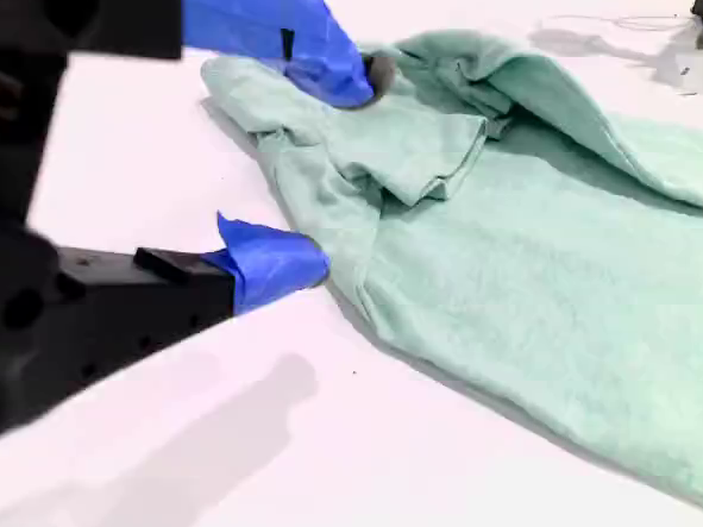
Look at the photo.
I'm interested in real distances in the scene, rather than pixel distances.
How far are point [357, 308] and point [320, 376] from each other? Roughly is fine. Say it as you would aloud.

twenty-eight millimetres

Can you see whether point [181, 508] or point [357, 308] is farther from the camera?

point [357, 308]

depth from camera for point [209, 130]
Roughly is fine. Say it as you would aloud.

two hundred seventy-five millimetres

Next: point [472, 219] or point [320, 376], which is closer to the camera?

point [320, 376]

